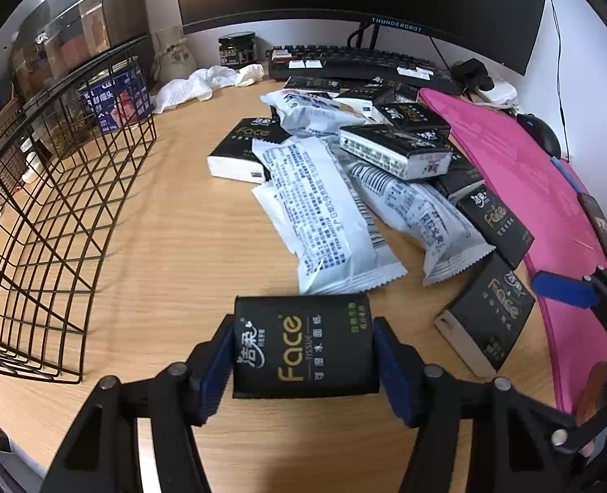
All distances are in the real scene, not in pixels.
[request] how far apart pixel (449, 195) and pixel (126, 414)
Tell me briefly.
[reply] 8.1 inches or so.
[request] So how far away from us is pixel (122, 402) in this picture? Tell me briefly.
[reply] Roughly 2.1 inches from the viewpoint.
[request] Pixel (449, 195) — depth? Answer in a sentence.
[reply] Pixel (449, 195) sits about 5.9 inches away.
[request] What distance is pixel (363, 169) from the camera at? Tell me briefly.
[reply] Close to 6.0 inches.
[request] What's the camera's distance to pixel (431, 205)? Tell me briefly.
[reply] Depth: 5.0 inches.
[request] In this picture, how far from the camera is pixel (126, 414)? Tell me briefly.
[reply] Looks like 2.1 inches.
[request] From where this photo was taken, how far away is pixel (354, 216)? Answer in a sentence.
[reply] Its depth is about 4.9 inches.
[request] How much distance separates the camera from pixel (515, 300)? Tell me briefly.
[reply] Looks like 4.2 inches.
